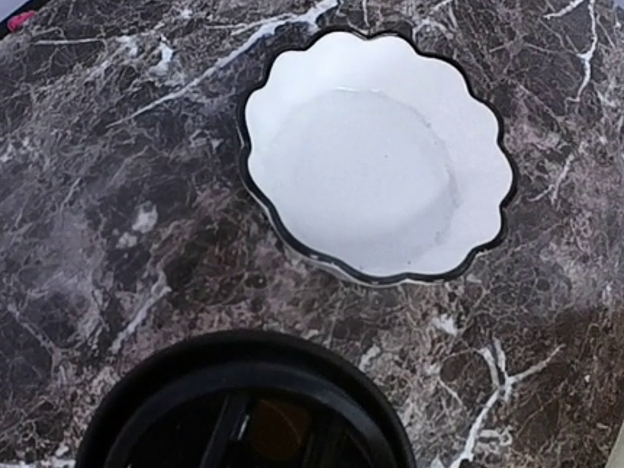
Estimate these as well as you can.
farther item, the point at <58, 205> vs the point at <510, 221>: the point at <510, 221>
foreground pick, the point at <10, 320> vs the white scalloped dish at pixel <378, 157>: the point at <10, 320>
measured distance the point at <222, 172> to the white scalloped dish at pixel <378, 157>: 83mm
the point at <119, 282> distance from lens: 229mm
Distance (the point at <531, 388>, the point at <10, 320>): 276mm
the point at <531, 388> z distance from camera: 248mm
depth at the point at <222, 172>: 259mm
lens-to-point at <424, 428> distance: 231mm
